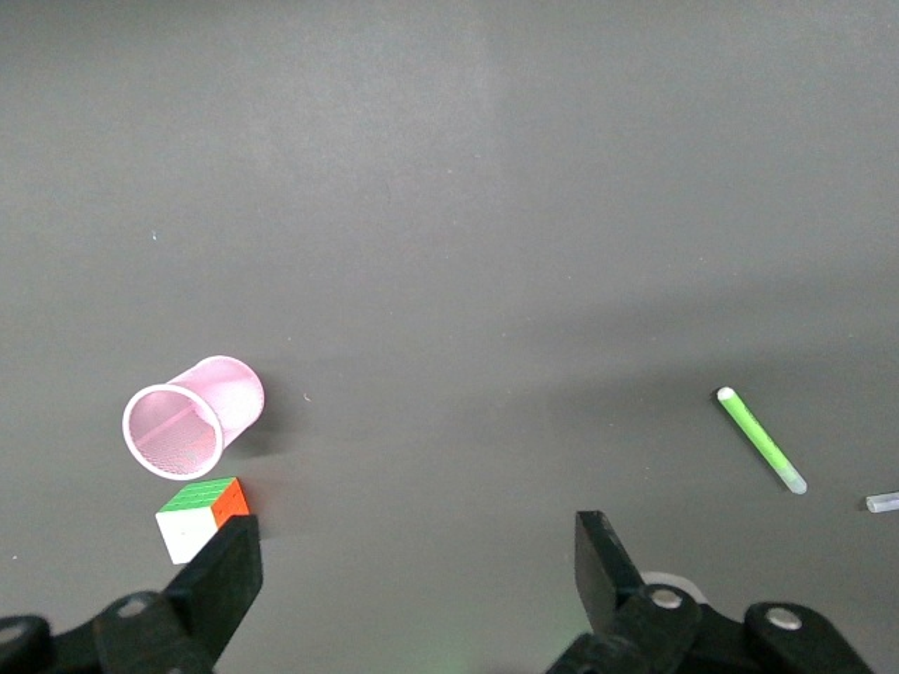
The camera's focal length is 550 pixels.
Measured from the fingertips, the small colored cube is 0.45 m away.
